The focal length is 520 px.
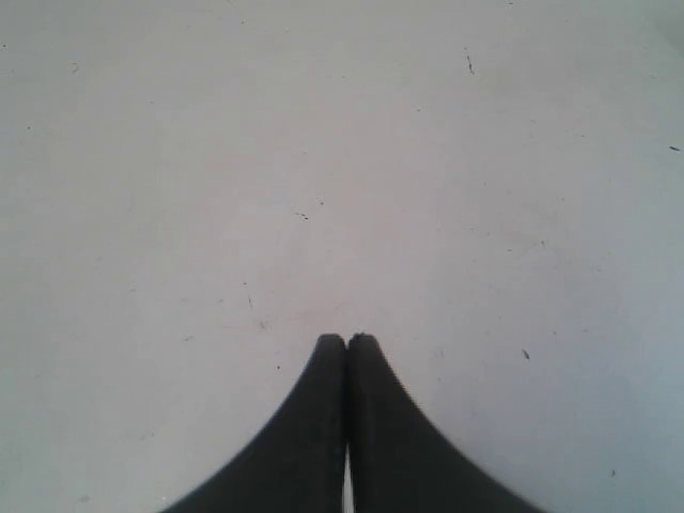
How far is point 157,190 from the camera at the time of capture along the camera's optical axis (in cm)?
33.5

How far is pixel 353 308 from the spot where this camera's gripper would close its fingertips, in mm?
158

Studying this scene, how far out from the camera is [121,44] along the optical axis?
1.533 ft

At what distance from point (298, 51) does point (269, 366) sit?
1.003 ft

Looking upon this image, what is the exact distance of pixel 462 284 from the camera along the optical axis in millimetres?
289

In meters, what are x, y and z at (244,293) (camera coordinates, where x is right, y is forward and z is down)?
(-0.052, 0.282, 0.033)

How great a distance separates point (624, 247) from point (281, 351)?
0.21m

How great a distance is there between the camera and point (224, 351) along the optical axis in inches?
10.20

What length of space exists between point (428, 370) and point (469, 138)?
0.19 metres

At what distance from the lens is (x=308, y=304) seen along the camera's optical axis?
10.96 inches

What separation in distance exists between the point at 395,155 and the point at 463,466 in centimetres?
30.6

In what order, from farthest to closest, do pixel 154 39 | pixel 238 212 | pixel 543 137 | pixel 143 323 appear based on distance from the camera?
1. pixel 154 39
2. pixel 543 137
3. pixel 238 212
4. pixel 143 323

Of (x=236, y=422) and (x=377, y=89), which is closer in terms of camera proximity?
(x=236, y=422)

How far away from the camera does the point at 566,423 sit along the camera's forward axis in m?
0.24

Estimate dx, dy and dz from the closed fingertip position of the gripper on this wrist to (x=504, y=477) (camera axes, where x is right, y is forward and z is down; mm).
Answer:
(67, 104, 71)

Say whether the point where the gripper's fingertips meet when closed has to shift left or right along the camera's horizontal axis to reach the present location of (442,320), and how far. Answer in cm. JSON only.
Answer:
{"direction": "right", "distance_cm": 5.1}

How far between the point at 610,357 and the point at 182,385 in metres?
0.21

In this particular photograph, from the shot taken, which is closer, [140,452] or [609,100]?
[140,452]

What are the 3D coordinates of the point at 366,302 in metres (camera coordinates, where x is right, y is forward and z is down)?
(0.013, 0.279, 0.037)

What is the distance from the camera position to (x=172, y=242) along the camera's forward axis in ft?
1.00

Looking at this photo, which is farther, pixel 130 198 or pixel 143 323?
pixel 130 198

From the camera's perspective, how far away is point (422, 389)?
248mm

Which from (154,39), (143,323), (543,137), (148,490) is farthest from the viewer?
(154,39)

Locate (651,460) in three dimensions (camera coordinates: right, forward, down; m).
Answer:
(0.135, 0.232, 0.099)

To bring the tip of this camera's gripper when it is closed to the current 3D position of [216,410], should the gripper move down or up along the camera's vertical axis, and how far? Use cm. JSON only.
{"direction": "down", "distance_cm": 4.9}

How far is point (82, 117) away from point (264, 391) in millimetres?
263

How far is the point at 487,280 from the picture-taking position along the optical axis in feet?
0.96
